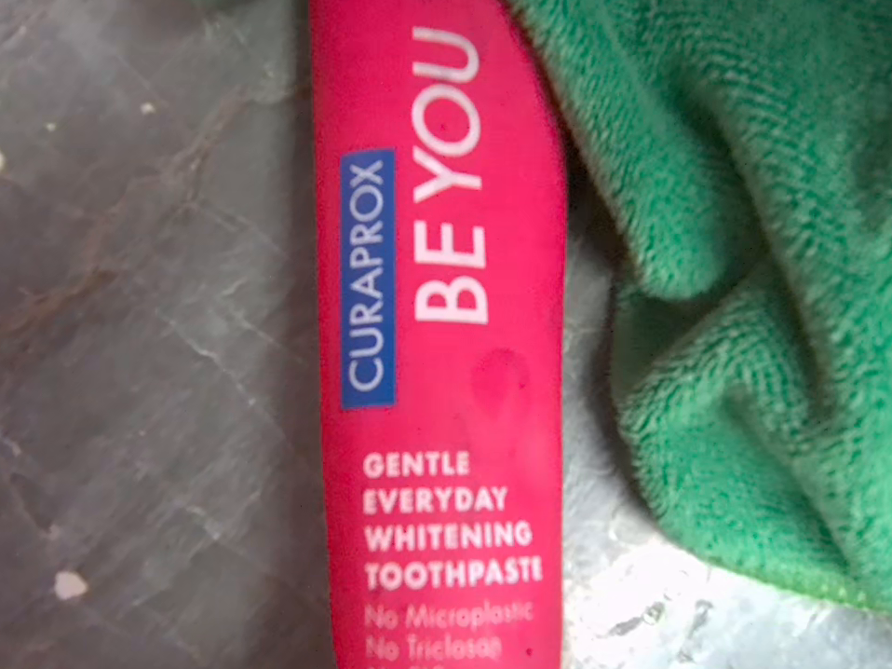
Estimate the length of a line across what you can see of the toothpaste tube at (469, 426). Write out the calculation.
Physical size ≈ 3.1 cm
Opposite edges: (322, 431), (561, 424)
Apparent size = √((561 - 322)² + (431 - 424)²) = 239 px
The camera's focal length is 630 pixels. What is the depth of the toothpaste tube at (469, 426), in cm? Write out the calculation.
Depth = focal length · physical size / apparent size = 630 · 3.1 / 239 = 8.2 cm
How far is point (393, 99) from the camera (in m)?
0.081
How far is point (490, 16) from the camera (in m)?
0.085
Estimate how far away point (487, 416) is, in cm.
7.7
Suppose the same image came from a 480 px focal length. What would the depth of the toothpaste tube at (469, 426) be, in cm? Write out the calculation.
Depth = focal length · physical size / apparent size = 480 · 3.1 / 239 = 6.2 cm
